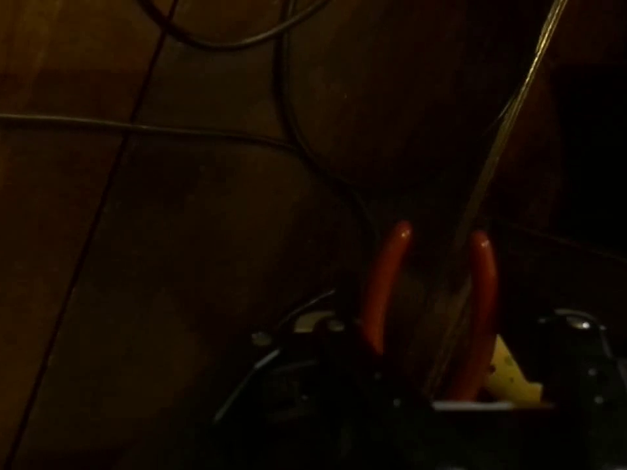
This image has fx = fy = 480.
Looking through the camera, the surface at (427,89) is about 29.3 cm away.
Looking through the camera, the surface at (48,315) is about 22.8 cm away.
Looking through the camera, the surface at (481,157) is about 32.7 cm away.
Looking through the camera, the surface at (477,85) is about 31.0 cm away.
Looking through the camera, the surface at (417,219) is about 31.6 cm away.
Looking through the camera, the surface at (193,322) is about 26.2 cm away.
